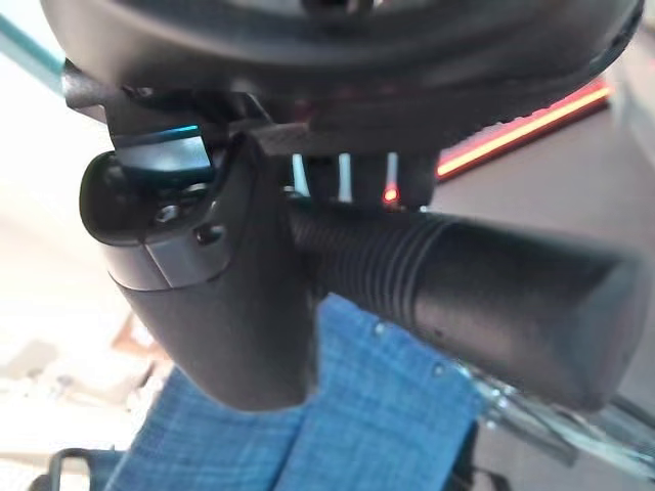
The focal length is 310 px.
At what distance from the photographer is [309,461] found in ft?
0.587

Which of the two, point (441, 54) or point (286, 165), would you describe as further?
point (286, 165)

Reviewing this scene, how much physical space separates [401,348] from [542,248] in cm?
18.9

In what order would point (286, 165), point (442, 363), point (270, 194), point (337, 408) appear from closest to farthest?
point (270, 194) < point (286, 165) < point (337, 408) < point (442, 363)

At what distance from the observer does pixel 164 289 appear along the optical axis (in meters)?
0.058

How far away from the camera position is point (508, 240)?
0.220 feet

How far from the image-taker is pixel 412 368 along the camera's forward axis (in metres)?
0.254

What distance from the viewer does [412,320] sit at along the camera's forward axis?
71 mm

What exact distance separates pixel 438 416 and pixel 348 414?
154mm

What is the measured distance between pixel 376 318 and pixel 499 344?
159 mm

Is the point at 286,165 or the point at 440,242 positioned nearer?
the point at 440,242

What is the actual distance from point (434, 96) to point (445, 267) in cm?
3.4

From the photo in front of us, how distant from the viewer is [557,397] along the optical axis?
0.205 feet

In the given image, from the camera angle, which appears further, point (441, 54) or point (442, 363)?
point (442, 363)

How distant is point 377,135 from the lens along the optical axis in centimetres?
6.7

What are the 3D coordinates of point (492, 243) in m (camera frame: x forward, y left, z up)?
(0.067, -0.036, 0.002)

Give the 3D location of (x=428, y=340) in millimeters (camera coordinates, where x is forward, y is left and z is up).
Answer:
(73, -24, -20)

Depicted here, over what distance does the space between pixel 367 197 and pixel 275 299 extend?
54 mm

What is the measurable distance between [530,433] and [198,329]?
1.795ft

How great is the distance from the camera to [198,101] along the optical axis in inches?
2.18

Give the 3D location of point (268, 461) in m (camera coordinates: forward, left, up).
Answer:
(0.156, 0.030, -0.106)

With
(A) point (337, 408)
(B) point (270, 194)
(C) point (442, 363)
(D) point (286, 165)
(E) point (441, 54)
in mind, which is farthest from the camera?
(C) point (442, 363)

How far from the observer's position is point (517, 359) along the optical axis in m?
0.061
